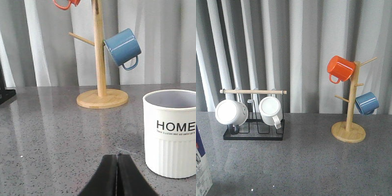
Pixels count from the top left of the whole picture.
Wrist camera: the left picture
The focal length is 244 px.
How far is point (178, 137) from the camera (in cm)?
28.9
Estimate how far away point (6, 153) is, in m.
0.395
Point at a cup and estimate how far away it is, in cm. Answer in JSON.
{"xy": [177, 133], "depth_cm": 28.7}
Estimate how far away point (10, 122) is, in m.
0.516
